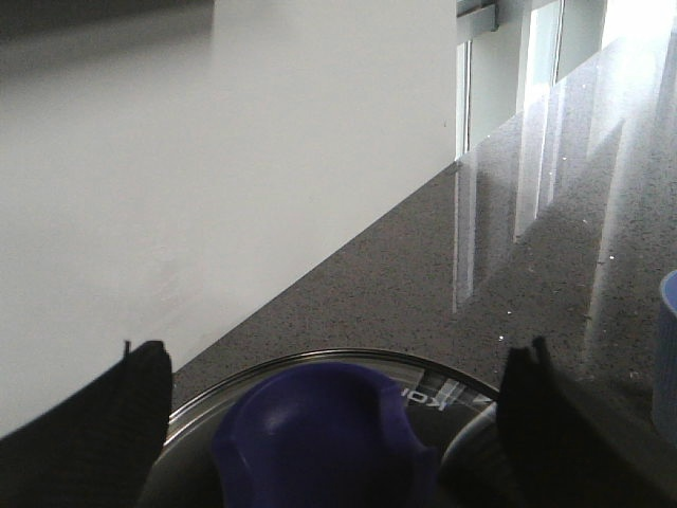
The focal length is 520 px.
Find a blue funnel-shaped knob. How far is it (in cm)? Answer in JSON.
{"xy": [321, 436], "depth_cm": 14.7}
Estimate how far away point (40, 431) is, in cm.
7.4
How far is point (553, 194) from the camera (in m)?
0.67
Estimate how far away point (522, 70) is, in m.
1.60
